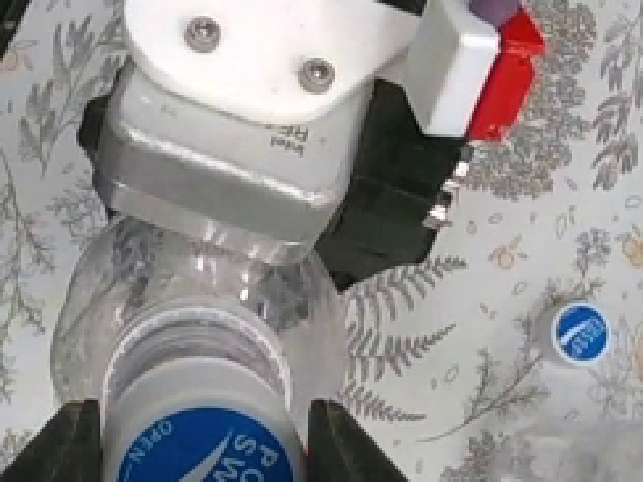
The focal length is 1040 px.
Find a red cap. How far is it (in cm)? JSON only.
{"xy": [523, 46], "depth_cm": 15.5}
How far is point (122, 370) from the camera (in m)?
0.159
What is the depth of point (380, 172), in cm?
17.5
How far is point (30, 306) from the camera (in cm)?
44.0
